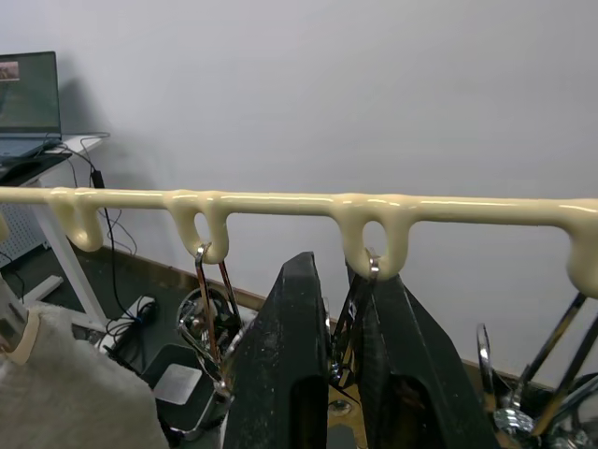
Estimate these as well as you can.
1. need distance the metal clip at (350, 309) to pixel (174, 373)
[cm]
102.4 cm
2. Which object lies further away from the lens, pixel (54, 402) or pixel (470, 220)?
pixel (54, 402)
3. Which is closest to the camera between pixel (31, 391) and the metal clip at (350, 309)?
the metal clip at (350, 309)
4. Pick the nearer of pixel (174, 373) and pixel (407, 213).
pixel (407, 213)
